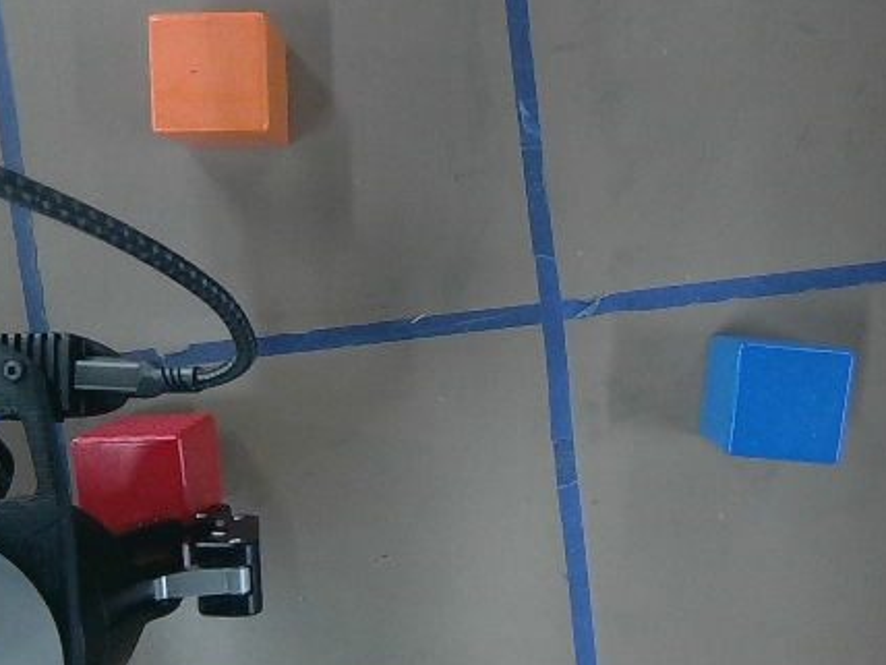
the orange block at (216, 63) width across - 6 cm
